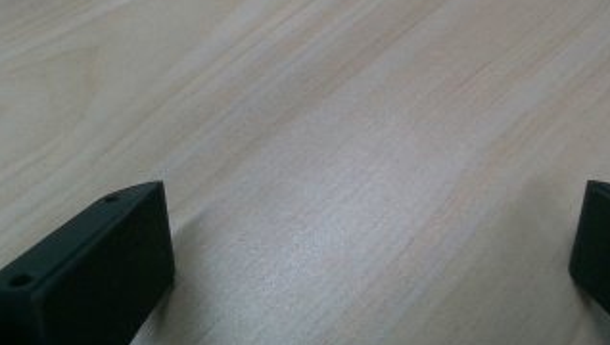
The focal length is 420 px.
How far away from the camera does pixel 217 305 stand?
11.7 centimetres

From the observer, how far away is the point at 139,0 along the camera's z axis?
0.176m

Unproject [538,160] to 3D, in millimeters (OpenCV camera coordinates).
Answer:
(76, -4, 131)

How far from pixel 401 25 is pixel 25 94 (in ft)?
0.469

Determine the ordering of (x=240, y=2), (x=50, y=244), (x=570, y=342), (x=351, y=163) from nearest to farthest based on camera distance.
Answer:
(x=50, y=244) → (x=570, y=342) → (x=351, y=163) → (x=240, y=2)

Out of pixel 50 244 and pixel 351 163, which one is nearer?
pixel 50 244

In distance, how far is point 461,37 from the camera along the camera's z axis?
15.7 centimetres

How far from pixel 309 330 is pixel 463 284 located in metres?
0.045

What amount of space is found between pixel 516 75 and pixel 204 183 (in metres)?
0.117

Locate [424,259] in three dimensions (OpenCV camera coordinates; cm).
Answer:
(3.5, 2.5, 11.9)

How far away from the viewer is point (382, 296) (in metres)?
0.115

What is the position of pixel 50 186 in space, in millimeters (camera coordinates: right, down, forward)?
(-82, 5, 138)

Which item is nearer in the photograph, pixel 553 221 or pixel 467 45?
pixel 553 221

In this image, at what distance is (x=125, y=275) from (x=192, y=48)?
0.350 ft

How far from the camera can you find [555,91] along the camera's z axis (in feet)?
0.468

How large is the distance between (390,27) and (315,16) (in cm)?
3.0

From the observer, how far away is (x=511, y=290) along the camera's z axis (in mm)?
113

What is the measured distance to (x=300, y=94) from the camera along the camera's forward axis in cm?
14.9

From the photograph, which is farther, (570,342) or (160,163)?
(160,163)

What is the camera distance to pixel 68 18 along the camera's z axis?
0.174 meters

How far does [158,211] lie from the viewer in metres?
0.091

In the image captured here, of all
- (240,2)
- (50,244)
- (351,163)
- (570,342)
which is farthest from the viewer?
(240,2)

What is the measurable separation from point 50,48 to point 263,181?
0.105 m
